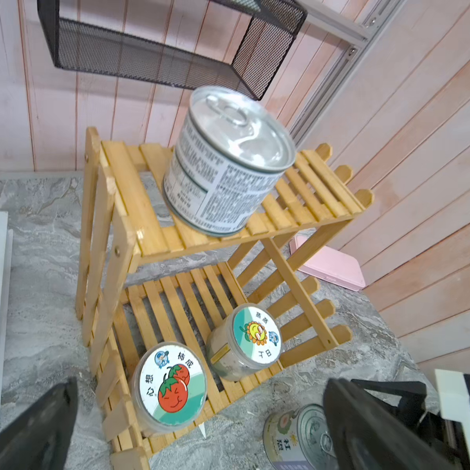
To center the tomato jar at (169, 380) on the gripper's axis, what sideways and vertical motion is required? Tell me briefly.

The gripper should go 34 millimeters left and 169 millimeters down.

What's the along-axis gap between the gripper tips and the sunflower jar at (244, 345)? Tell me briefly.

188 millimeters ahead.

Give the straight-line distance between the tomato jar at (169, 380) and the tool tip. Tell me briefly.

Roughly 216 millimeters.

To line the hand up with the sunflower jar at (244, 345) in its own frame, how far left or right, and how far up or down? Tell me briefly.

Move the gripper 58 millimeters right and 183 millimeters down.

